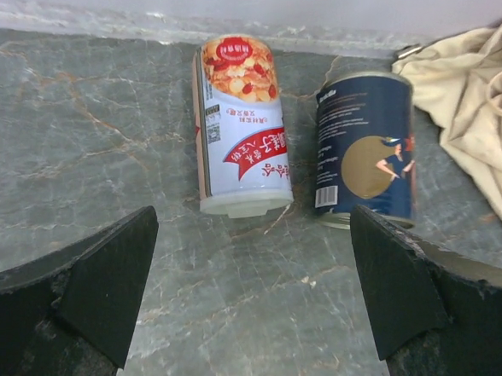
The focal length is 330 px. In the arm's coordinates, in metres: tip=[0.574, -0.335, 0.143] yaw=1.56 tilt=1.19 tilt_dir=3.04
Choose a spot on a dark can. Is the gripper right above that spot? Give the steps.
Dark can: at (364, 113)
Going straight down, the gripper lands at: (220, 240)
Offset right in the picture ≈ 0.091 m
Offset up in the picture ≈ 0.082 m
Picture right, in the arm's axes = (cos(yaw), sin(yaw)) = (cos(1.56), sin(1.56)) = (0.011, 1.000)
Picture up, in the arm's axes = (-sin(yaw), cos(yaw)) = (-1.000, 0.011)
Move = offset right · picture right + offset up · picture up = 0.091 · (0.011, 1.000) + 0.082 · (-1.000, 0.011) = (-0.081, 0.092) m
Target = tip + move = (0.574, -0.335) + (-0.081, 0.092) = (0.493, -0.243) m
Length of the move = √((-0.081)² + 0.092²) = 0.123 m
Lined up (within 0.02 m)? 0.123 ≥ 0.02, so no
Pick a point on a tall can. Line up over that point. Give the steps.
Tall can: at (245, 182)
Going straight down, the gripper lands at: (220, 240)
Offset right in the picture ≈ 0.007 m
Offset up in the picture ≈ 0.030 m
Picture right, in the arm's axes = (cos(yaw), sin(yaw)) = (cos(1.56), sin(1.56)) = (0.011, 1.000)
Picture up, in the arm's axes = (-sin(yaw), cos(yaw)) = (-1.000, 0.011)
Move = offset right · picture right + offset up · picture up = 0.007 · (0.011, 1.000) + 0.030 · (-1.000, 0.011) = (-0.030, 0.007) m
Target = tip + move = (0.574, -0.335) + (-0.030, 0.007) = (0.544, -0.328) m
Length of the move = √((-0.030)² + 0.007²) = 0.031 m
Lined up already (within 0.02 m)? 0.031 ≥ 0.02, so no
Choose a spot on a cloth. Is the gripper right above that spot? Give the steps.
Cloth: at (467, 78)
Going straight down, the gripper lands at: (220, 240)
Offset right in the picture ≈ 0.236 m
Offset up in the picture ≈ 0.157 m
Picture right, in the arm's axes = (cos(yaw), sin(yaw)) = (cos(1.56), sin(1.56)) = (0.011, 1.000)
Picture up, in the arm's axes = (-sin(yaw), cos(yaw)) = (-1.000, 0.011)
Move = offset right · picture right + offset up · picture up = 0.236 · (0.011, 1.000) + 0.157 · (-1.000, 0.011) = (-0.154, 0.238) m
Target = tip + move = (0.574, -0.335) + (-0.154, 0.238) = (0.420, -0.097) m
Length of the move = √((-0.154)² + 0.238²) = 0.283 m
Lined up (within 0.02 m)? 0.283 ≥ 0.02, so no
